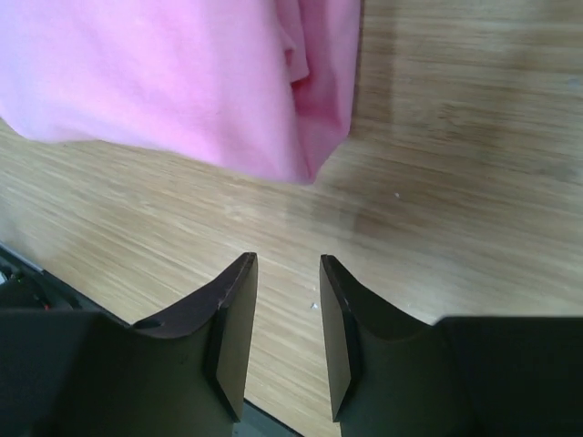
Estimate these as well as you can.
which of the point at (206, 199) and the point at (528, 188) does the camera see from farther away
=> It would be the point at (206, 199).
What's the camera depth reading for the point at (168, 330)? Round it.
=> I'd say 7 centimetres.
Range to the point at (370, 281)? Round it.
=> Its depth is about 16 centimetres.
